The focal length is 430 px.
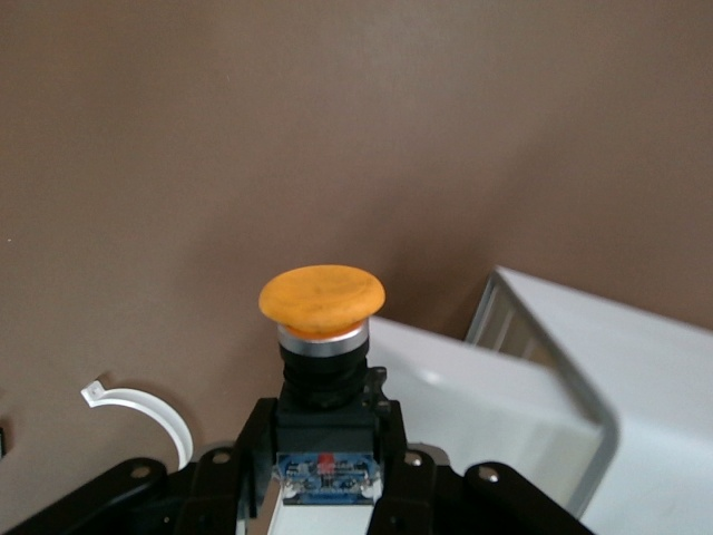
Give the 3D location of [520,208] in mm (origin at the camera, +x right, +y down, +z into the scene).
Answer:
(166, -62, 443)

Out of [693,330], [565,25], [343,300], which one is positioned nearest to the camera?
[343,300]

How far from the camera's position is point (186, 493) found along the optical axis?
0.11m

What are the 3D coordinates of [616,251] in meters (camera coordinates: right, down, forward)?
(0.269, -0.019, 0.447)

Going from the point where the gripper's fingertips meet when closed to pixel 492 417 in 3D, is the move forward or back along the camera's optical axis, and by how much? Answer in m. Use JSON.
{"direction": "forward", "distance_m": 0.072}

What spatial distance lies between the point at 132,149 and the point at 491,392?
433 millimetres

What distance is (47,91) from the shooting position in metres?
0.45

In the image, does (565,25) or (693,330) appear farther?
(693,330)

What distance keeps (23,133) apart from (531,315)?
54.7cm

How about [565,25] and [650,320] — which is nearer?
[565,25]

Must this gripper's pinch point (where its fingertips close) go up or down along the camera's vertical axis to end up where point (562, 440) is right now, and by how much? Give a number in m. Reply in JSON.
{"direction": "down", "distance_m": 0.035}

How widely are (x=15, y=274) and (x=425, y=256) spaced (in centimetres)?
48.7

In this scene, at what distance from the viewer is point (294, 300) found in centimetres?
13.5

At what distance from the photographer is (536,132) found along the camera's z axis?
1.378 feet

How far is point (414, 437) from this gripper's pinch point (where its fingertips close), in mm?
106

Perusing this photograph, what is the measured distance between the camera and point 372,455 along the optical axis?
14.4 cm

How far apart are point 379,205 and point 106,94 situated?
1.004 ft

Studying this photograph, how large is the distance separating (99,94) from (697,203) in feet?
2.03

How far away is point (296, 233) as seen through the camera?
471 mm

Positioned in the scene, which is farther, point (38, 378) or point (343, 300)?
point (38, 378)

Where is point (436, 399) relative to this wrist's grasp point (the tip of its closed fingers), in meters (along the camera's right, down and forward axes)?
(0.053, 0.012, 0.074)

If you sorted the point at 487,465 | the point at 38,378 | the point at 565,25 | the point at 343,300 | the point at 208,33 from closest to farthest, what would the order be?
the point at 487,465 → the point at 343,300 → the point at 565,25 → the point at 208,33 → the point at 38,378

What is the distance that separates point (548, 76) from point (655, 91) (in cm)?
10.0

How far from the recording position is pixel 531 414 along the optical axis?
23.4cm

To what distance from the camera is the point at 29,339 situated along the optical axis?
538 mm

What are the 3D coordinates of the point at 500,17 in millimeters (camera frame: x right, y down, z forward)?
(130, -232, 394)

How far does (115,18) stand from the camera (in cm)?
42.1
